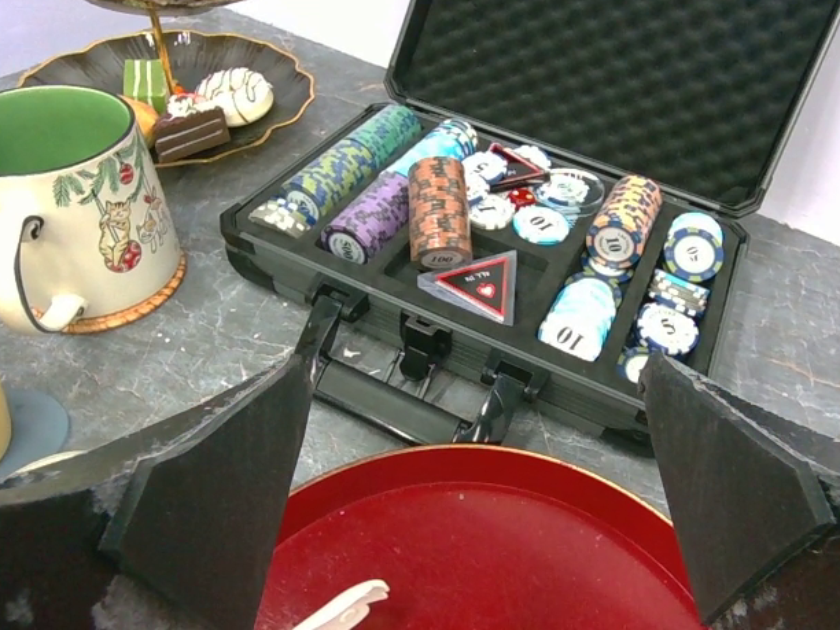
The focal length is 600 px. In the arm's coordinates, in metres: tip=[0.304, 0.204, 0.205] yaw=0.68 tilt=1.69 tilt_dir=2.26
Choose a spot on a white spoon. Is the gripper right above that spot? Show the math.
White spoon: at (349, 603)
Going straight down, the gripper lands at: (433, 624)
Gap right in the image ≈ -0.037 m
Gap up in the image ≈ -0.005 m (measured parallel to the ground, though from here the point appears above the landing spot)
Image right, in the arm's axes = (cos(yaw), sin(yaw)) = (cos(0.68), sin(0.68)) = (0.778, 0.629)
Image up, in the arm's axes = (-sin(yaw), cos(yaw)) = (-0.629, 0.778)
Move = gap right × image right + gap up × image up = -0.037 × (0.778, 0.629) + (-0.005) × (-0.629, 0.778) = (-0.026, -0.027) m
Goal = tip + move = (0.304, 0.204) + (-0.026, -0.027) = (0.278, 0.177) m
Distance to move = √((-0.026)² + (-0.027)²) = 0.037 m
Lined up (within 0.02 m)? 0.037 ≥ 0.02, so no
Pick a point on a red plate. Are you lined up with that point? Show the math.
Red plate: at (507, 541)
Going straight down, the gripper lands at: (433, 624)
Gap right in the image ≈ 0.036 m
Gap up in the image ≈ 0.042 m
Image right, in the arm's axes = (cos(yaw), sin(yaw)) = (cos(0.68), sin(0.68)) = (0.778, 0.629)
Image up, in the arm's axes = (-sin(yaw), cos(yaw)) = (-0.629, 0.778)
Move = gap right × image right + gap up × image up = 0.036 × (0.778, 0.629) + 0.042 × (-0.629, 0.778) = (0.002, 0.055) m
Goal = tip + move = (0.304, 0.204) + (0.002, 0.055) = (0.306, 0.259) m
Distance to move = √(0.002² + 0.055²) = 0.055 m
Lined up (within 0.02 m)? 0.055 ≥ 0.02, so no
